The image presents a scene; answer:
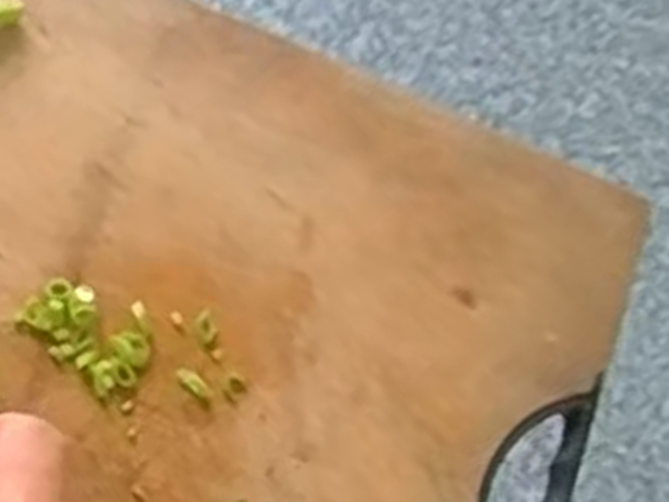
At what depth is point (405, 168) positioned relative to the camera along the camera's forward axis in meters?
0.586

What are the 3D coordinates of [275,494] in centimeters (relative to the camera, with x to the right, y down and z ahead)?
(-2.3, 9.7, 52.4)

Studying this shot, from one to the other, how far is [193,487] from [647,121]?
2.161 ft

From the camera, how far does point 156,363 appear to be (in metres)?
0.520

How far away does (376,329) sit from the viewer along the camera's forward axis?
561 mm

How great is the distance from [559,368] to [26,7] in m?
0.269

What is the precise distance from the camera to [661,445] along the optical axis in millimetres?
982

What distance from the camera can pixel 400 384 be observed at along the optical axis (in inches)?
21.94

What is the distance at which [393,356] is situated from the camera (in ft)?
1.837

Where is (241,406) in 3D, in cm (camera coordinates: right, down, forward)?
(-3.7, 6.2, 52.9)

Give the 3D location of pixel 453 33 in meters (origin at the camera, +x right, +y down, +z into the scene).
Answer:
(0.085, -0.165, 1.067)

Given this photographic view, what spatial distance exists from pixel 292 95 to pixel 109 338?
5.38 inches

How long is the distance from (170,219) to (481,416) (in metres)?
0.153

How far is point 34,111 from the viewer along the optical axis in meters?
0.537

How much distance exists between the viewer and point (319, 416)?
54.0cm

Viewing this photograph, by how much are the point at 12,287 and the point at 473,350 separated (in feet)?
0.641

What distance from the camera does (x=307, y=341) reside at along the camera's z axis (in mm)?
547
